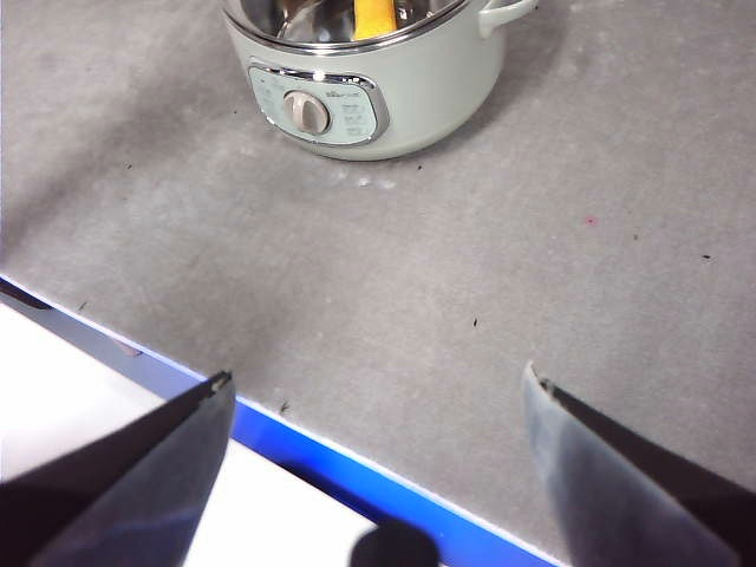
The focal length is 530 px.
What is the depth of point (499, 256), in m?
0.44
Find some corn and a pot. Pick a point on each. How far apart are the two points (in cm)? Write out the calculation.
Corn: at (373, 18), depth ≈ 49.4 cm
Pot: at (414, 105), depth ≈ 42.7 cm
Offset across the image ≈ 10.8 cm
Depth offset = 49.4 - 42.7 = 6.7 cm
Total distance = √(offset across the image² + depth offset²) = √(10.8² + 6.7²) = 12.7 cm
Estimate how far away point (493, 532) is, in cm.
34.7
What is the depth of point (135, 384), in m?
0.44
